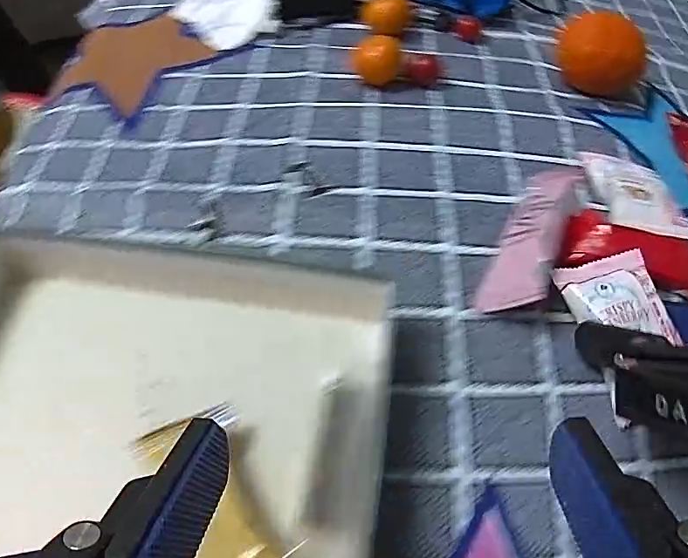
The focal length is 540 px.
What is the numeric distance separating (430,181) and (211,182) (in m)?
0.122

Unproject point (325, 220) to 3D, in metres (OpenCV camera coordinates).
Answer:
(-0.010, -0.030, 0.274)

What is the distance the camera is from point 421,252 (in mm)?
263

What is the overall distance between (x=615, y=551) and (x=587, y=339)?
5.74 inches

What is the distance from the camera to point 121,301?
9.50 inches

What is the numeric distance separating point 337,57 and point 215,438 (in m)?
0.323

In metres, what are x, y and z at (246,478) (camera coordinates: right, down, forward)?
(-0.039, 0.076, 0.195)

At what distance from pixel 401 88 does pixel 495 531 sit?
27.8 centimetres

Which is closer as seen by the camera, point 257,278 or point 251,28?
point 257,278

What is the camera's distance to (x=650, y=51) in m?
0.400

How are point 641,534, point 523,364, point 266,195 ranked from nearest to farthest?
point 641,534
point 523,364
point 266,195

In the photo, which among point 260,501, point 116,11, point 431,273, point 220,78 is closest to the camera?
point 260,501

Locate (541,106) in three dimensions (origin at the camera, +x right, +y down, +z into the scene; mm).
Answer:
(134, -119, 337)

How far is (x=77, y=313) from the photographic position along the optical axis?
23.6cm

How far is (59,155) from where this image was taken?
0.304 m

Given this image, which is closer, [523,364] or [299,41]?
[523,364]

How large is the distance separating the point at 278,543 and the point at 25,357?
147 mm

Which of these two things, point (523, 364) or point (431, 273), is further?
point (431, 273)

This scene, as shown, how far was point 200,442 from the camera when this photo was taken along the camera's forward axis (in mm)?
103

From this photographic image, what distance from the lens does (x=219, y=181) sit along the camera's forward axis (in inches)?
11.45

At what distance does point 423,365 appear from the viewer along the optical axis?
0.744 ft

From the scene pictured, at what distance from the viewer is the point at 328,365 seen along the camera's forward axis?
0.735 feet

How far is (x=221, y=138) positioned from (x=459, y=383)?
201 mm
